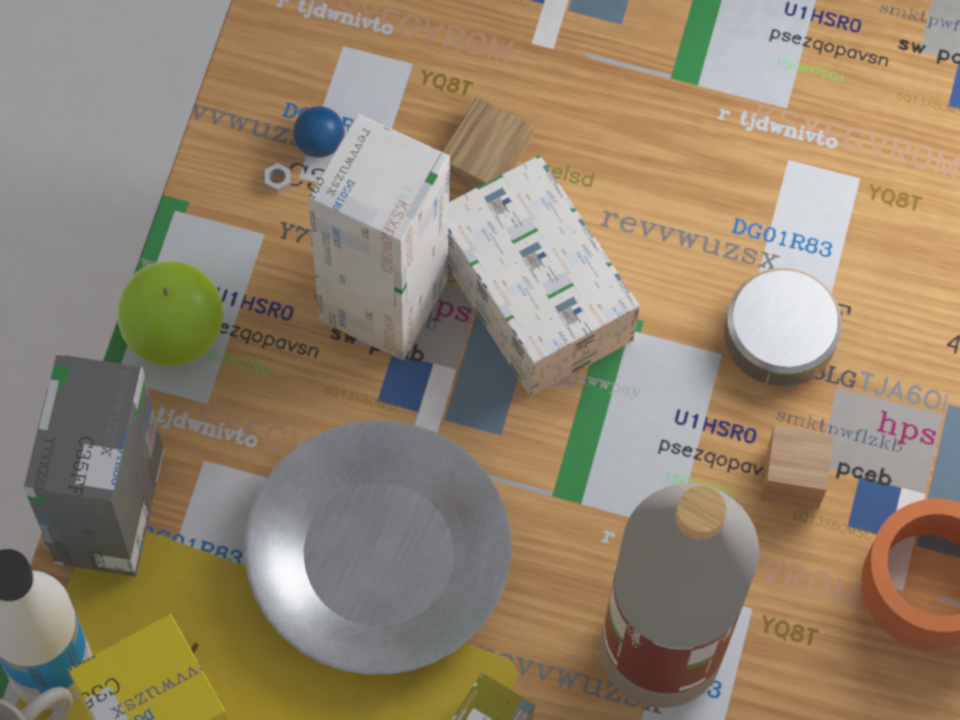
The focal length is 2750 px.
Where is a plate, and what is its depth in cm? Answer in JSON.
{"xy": [378, 547], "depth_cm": 199.3}
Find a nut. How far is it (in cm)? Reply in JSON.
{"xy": [279, 186], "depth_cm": 209.3}
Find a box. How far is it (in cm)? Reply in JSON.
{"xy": [380, 235], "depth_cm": 186.0}
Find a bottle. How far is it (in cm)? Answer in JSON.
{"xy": [37, 630], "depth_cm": 180.3}
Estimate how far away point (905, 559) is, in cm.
200.2
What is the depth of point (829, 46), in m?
2.159
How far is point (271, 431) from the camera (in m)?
2.030
